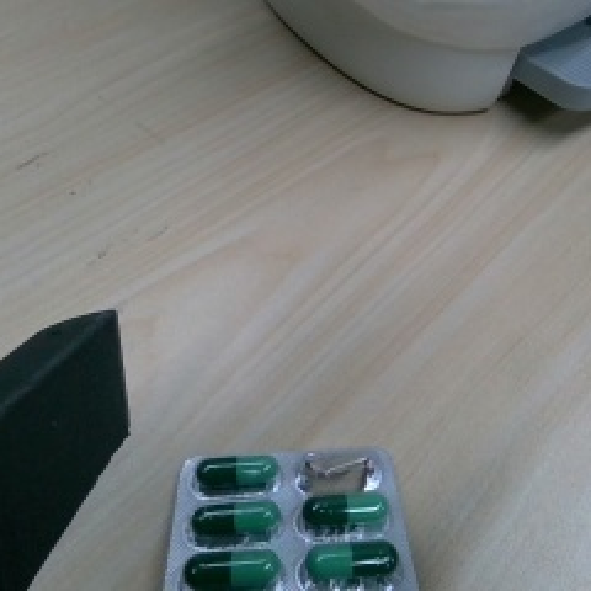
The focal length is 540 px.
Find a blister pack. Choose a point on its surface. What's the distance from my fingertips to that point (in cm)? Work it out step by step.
Where the fingertips would meet: at (370, 331), depth ≈ 11.4 cm
Blister pack: at (291, 515), depth ≈ 13.5 cm
Forward = object depth − fingertip depth = 13.5 − 11.4 = 2.1 cm
Right of the fingertips ≈ -1.8 cm
Down from the fingertips ≈ 4.8 cm
Distance = √(forward² + right² + down²) = √(2.1² + (-1.8)² + 4.8²) = 5.5 cm
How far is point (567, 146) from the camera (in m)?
0.233
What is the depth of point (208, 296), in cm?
17.7
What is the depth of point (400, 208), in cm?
20.5
